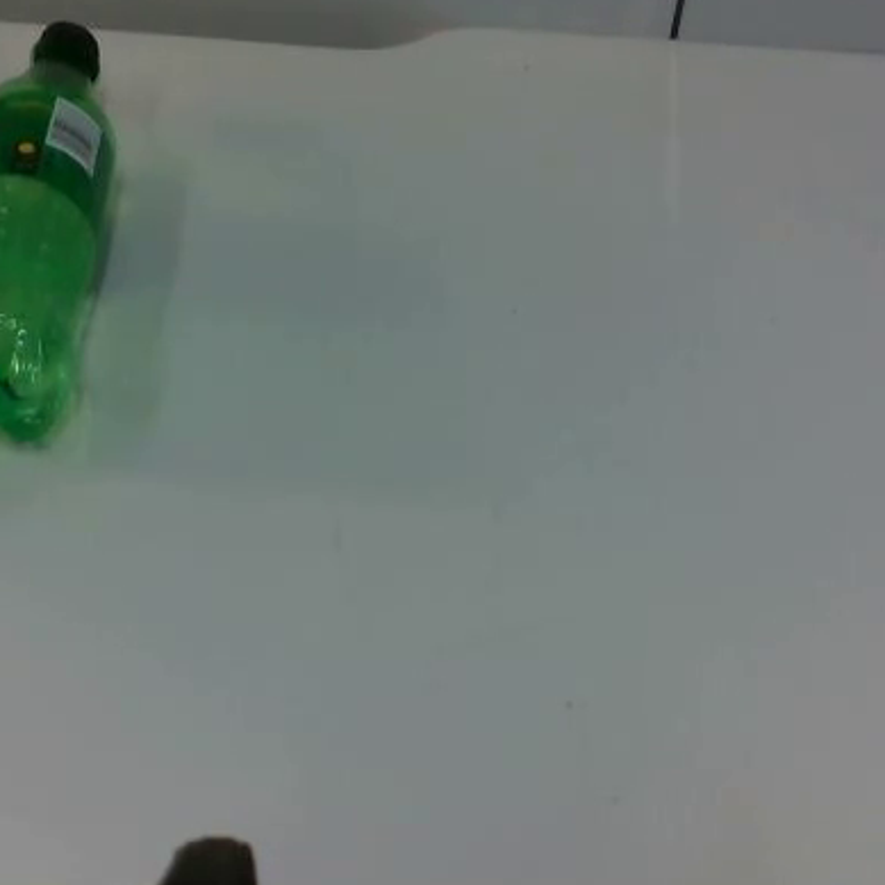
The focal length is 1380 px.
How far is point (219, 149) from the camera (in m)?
0.65
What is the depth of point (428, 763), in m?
0.43
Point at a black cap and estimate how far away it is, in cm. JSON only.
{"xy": [64, 42], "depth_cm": 63.2}
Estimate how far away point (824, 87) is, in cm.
67.1
